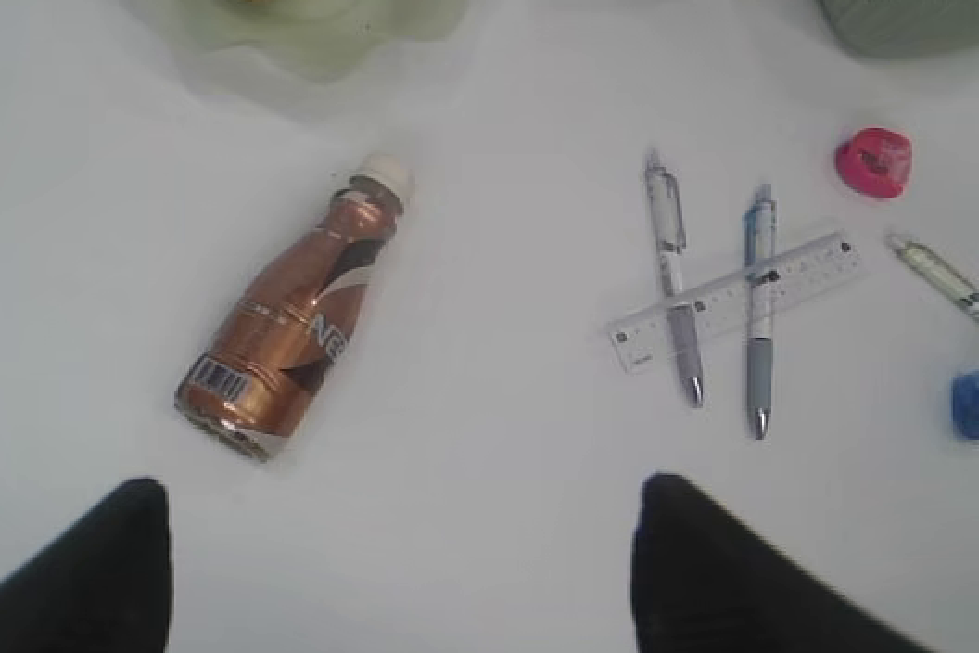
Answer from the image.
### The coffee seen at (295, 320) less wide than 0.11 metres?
Yes

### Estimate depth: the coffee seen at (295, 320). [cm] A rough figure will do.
About 42 centimetres

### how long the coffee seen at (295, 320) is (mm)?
About 162 millimetres

